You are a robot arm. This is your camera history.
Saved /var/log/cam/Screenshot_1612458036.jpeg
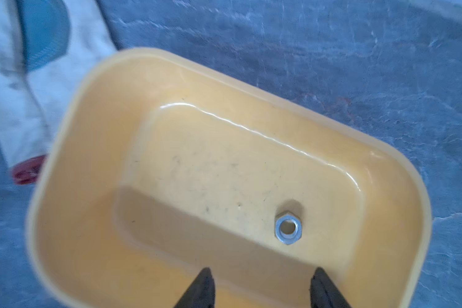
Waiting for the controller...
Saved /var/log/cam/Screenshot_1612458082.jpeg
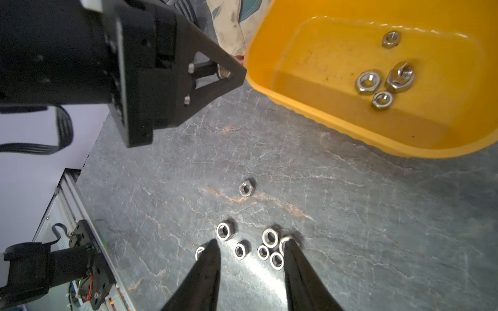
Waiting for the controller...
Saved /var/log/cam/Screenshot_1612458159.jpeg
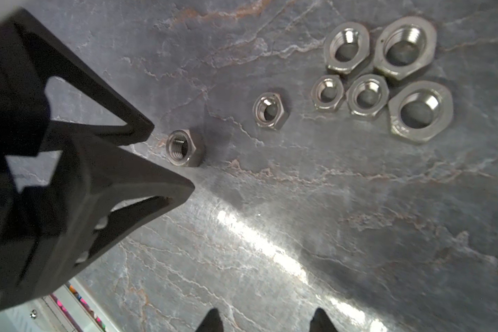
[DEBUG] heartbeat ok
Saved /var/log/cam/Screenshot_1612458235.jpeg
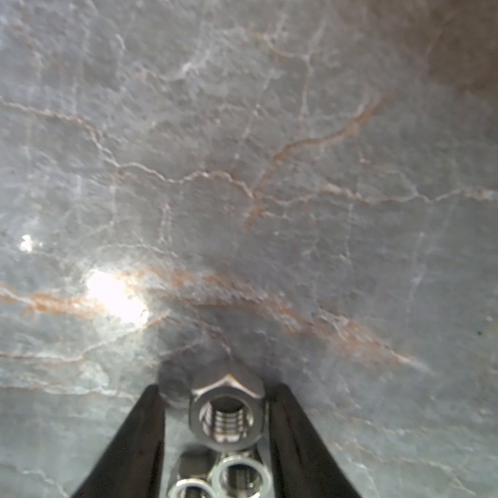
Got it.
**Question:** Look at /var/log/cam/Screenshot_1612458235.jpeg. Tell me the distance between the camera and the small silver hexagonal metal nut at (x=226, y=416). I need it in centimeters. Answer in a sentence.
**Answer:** The small silver hexagonal metal nut at (x=226, y=416) appears at a camera distance of 9.4 cm.

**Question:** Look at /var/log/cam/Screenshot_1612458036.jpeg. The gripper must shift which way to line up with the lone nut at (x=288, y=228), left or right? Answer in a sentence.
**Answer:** In the photo, the lone nut at (x=288, y=228) is found to the right of the gripper.

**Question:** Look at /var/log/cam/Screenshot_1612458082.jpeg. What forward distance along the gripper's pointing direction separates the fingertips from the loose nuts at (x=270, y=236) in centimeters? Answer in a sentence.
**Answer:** Ignoring sideways offset, the loose nuts at (x=270, y=236) are ahead of the fingertips along the approach axis by 9.8 cm.

